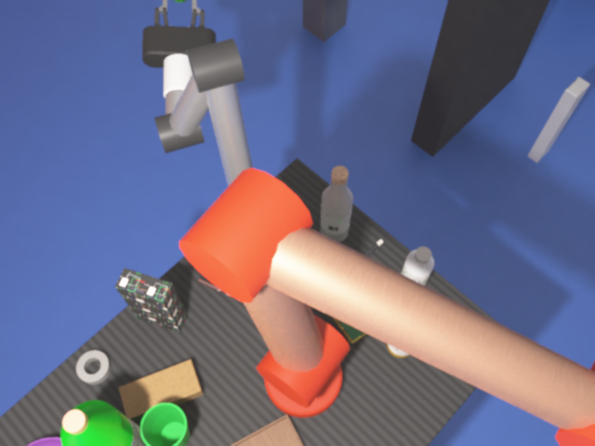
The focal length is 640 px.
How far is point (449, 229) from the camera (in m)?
2.332
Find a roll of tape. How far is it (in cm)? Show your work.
Pixel: (87, 360)
Edges: (82, 379), (105, 355)
Apparent size = sqrt((105 - 82)**2 + (379 - 355)**2) = 33 px
Actual size ~ 5.9 cm
Distance from the camera = focal length * actual size / apparent size = 640 * 5.9 / 33 = 114.4 cm
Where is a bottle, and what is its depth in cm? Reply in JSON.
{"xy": [99, 426], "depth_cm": 90.6}
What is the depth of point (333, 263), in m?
0.739
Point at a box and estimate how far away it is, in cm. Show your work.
Pixel: (161, 389)
Edges: (124, 405), (197, 376)
Apparent size = sqrt((197 - 124)**2 + (405 - 376)**2) = 79 px
Actual size ~ 13.9 cm
Distance from the camera = focal length * actual size / apparent size = 640 * 13.9 / 79 = 112.6 cm
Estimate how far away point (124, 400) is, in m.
1.156
